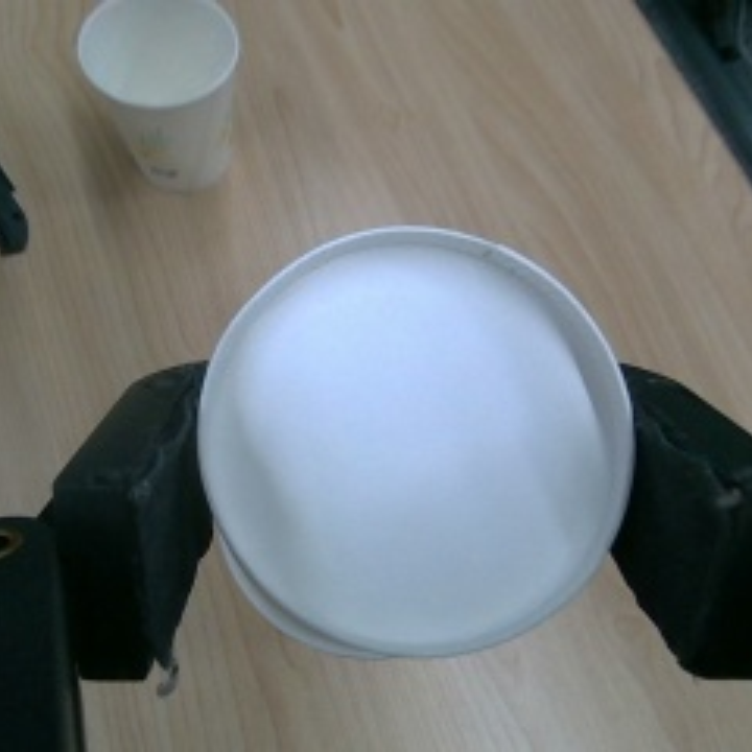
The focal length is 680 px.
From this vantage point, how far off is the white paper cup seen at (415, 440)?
Around 8.7 cm.
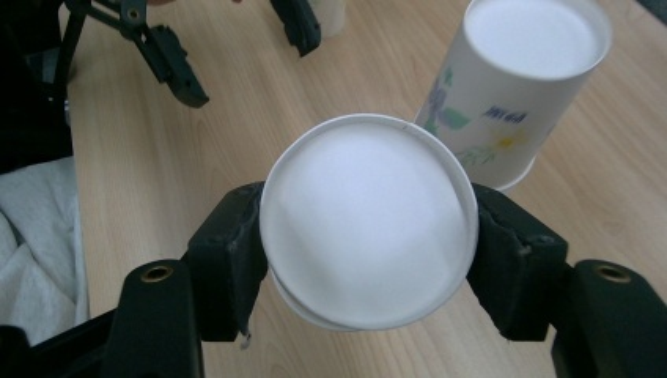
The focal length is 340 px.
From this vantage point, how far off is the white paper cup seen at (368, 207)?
Around 8.7 cm.
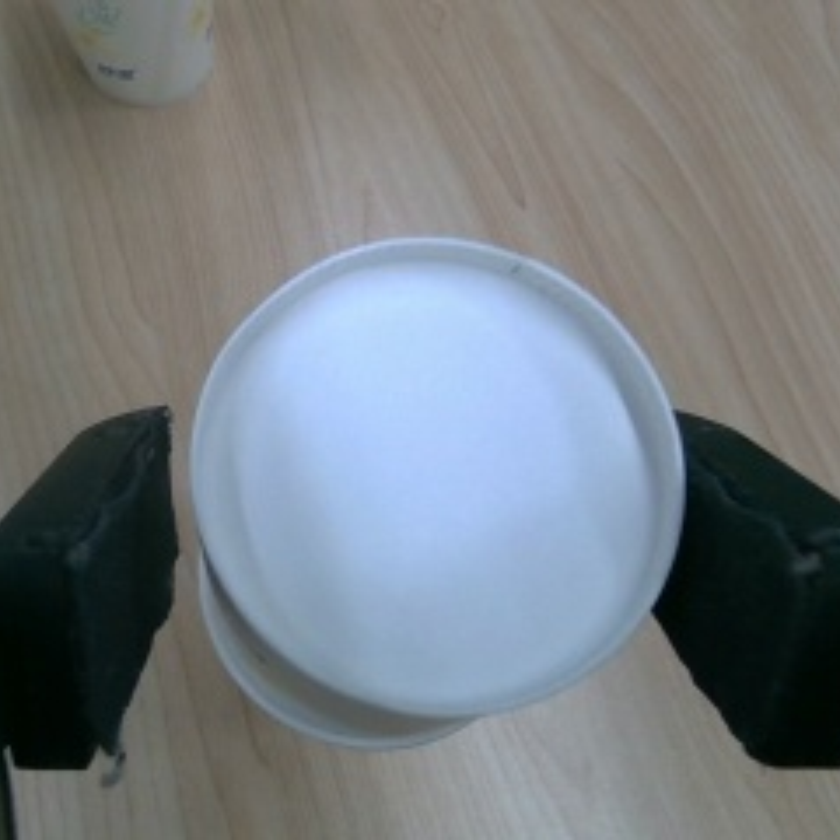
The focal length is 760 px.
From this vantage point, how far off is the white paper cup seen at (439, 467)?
Around 8.6 cm.
